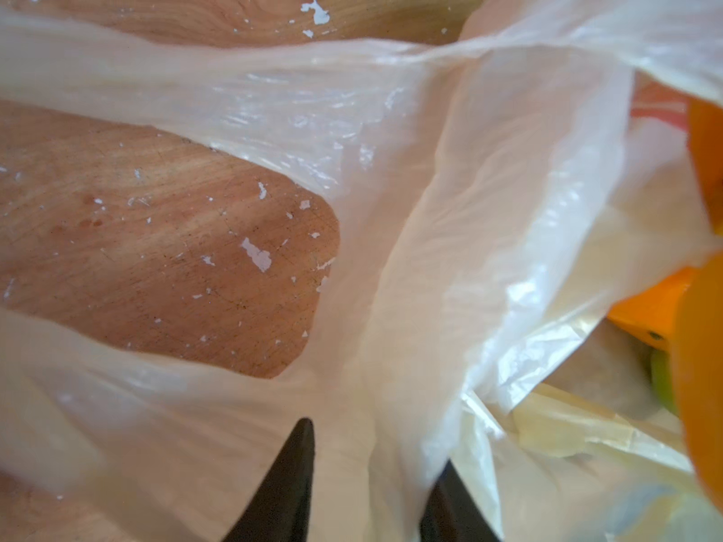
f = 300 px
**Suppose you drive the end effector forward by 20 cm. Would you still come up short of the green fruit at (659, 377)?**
No

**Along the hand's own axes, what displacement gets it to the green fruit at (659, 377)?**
Using the gripper's own axes, the move from the fingertips to the green fruit at (659, 377) is 17.9 cm right, 5.1 cm down and 6.9 cm forward.

